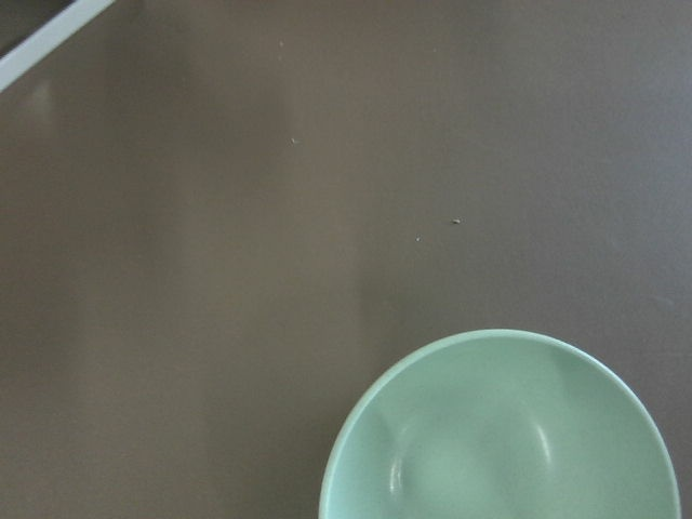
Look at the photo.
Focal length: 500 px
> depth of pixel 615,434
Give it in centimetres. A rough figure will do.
Its depth is about 20 centimetres.
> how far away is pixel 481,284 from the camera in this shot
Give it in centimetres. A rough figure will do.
I'd estimate 25 centimetres.
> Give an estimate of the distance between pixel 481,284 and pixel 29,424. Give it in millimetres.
roughly 217 millimetres
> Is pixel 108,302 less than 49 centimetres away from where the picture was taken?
Yes.
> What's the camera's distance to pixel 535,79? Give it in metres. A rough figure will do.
Roughly 0.27 metres from the viewpoint.
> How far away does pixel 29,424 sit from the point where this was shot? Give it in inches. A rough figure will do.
Roughly 9 inches from the viewpoint.
